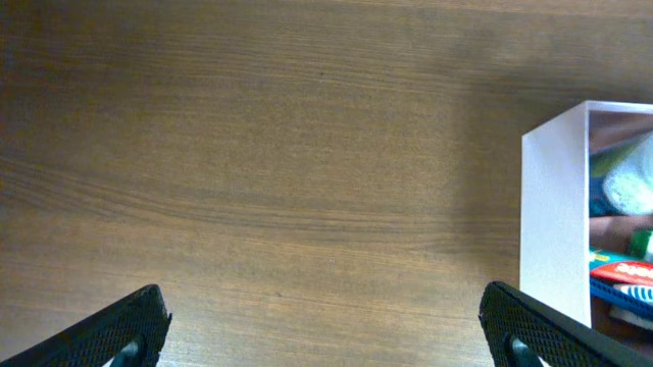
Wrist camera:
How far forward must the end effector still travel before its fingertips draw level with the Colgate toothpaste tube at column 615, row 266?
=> 160 millimetres
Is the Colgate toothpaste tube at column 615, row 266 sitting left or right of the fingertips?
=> right
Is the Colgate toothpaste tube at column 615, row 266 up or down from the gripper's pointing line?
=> down
